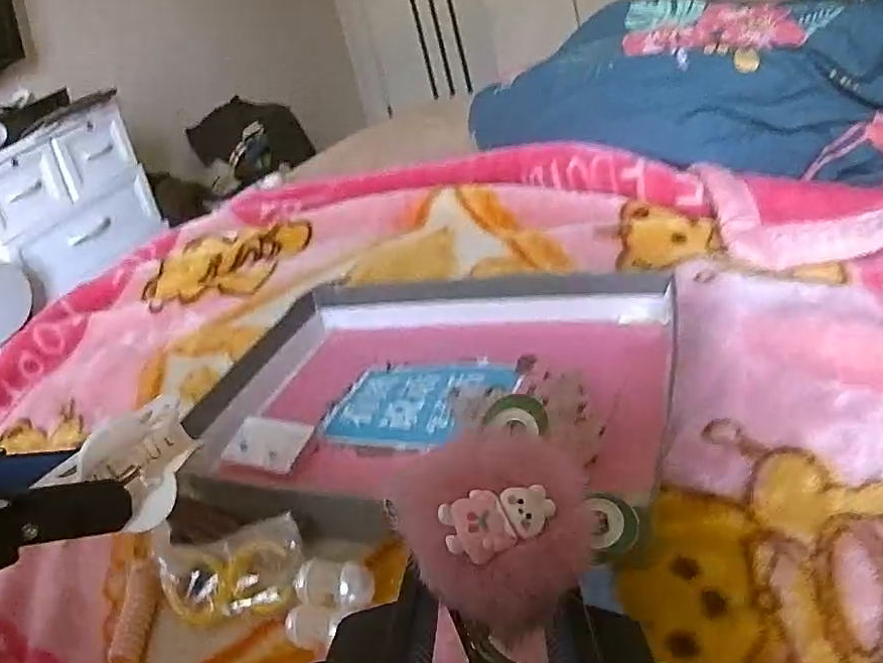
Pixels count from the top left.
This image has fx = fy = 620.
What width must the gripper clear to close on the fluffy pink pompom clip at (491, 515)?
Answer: ~3.1 centimeters
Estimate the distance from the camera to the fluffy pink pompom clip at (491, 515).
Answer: ~9.7 centimeters
